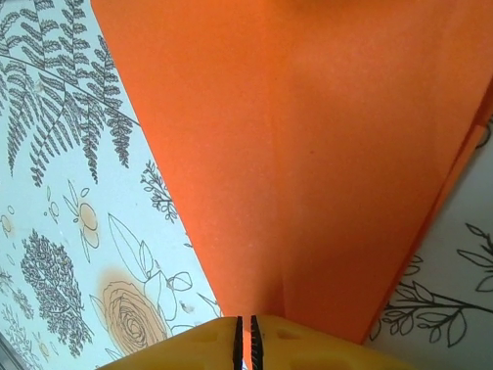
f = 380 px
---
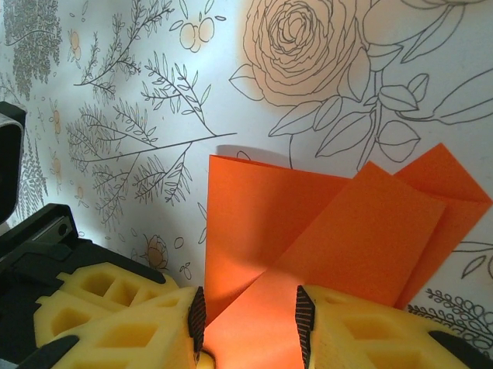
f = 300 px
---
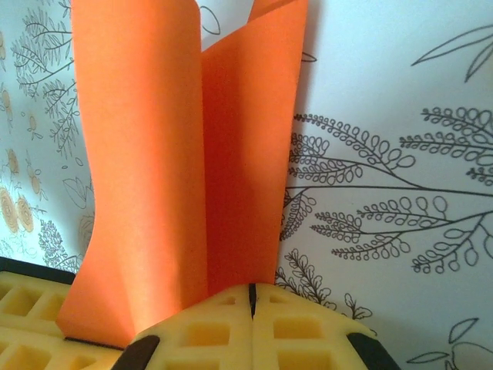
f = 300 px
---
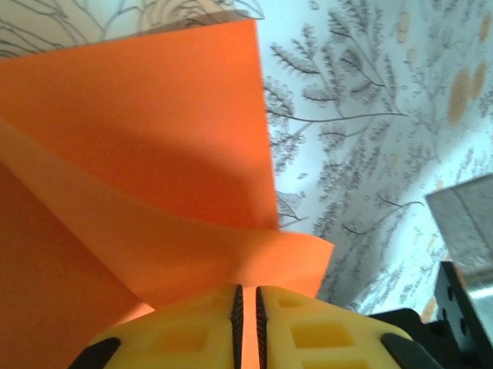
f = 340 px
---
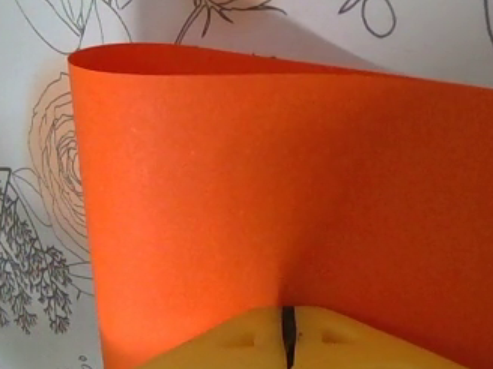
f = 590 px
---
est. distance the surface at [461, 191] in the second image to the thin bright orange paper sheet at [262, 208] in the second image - 5.3 centimeters.
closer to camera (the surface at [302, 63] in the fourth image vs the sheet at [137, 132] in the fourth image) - The sheet at [137, 132] in the fourth image.
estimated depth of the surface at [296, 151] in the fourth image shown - 12.6 centimeters.
